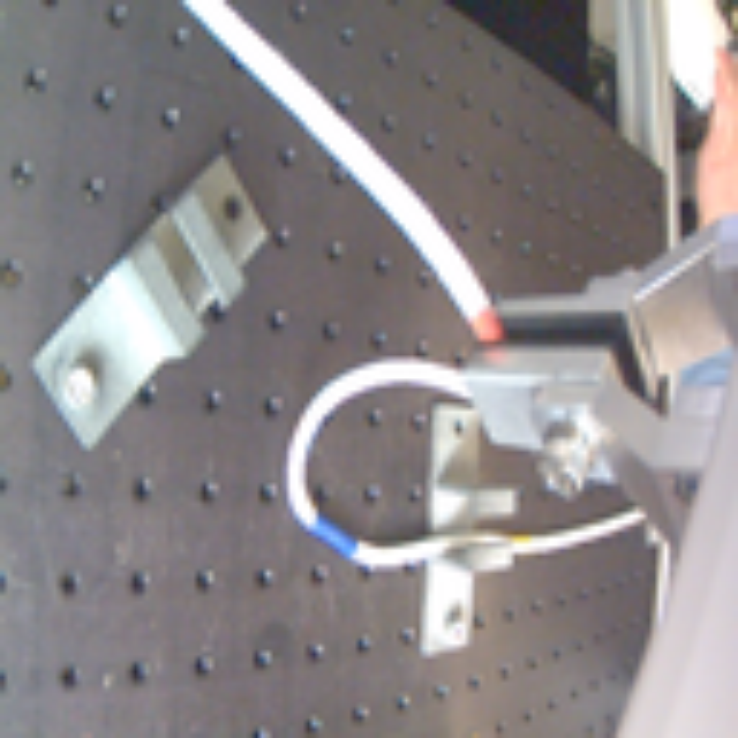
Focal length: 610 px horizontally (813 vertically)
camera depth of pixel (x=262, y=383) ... 22.7 centimetres
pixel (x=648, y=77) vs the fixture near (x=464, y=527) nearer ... the fixture near (x=464, y=527)
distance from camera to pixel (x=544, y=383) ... 12.0 centimetres
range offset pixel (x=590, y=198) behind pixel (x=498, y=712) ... 6.0 centimetres
